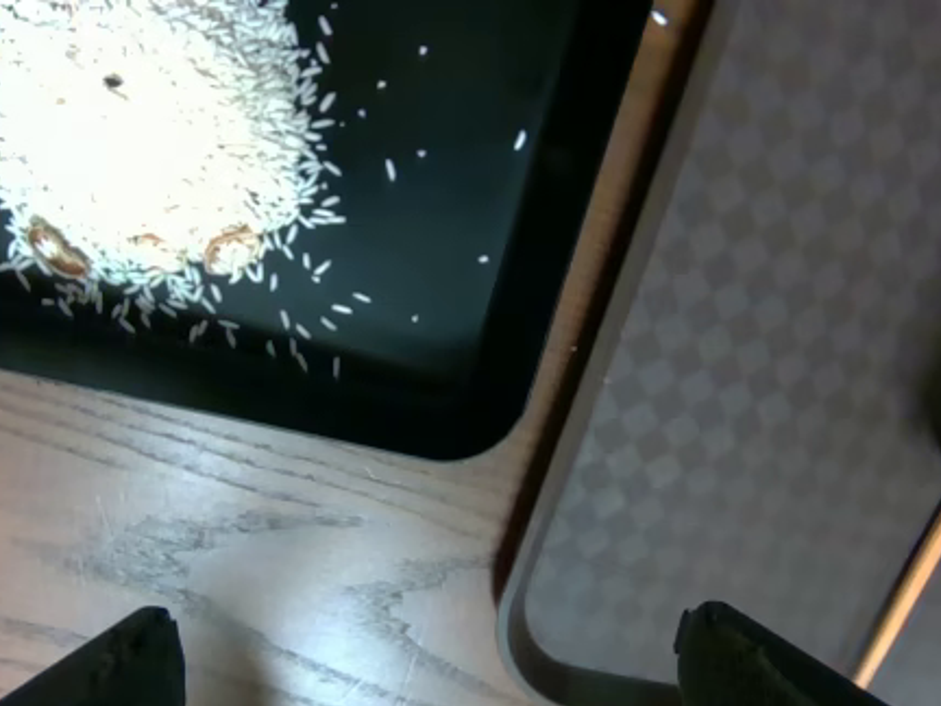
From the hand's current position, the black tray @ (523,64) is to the right.
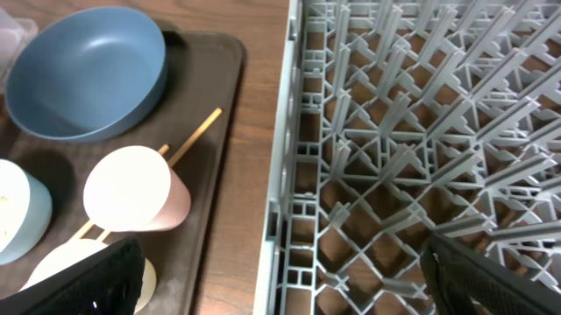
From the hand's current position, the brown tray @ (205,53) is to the left.
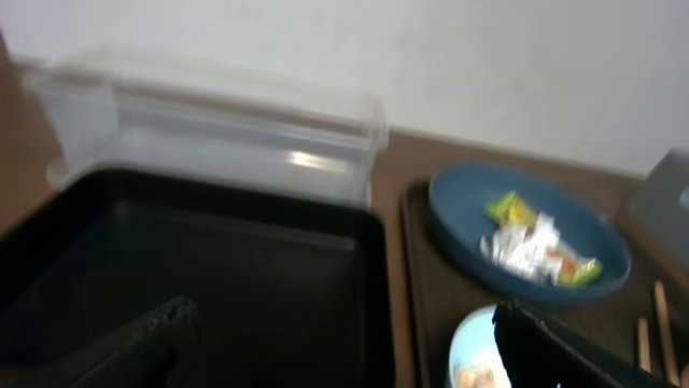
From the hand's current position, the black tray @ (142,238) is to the left.
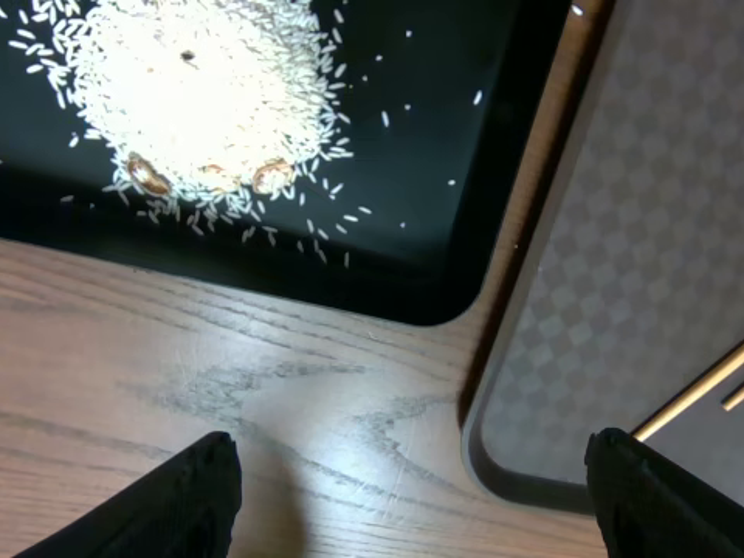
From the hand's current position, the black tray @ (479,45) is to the right.
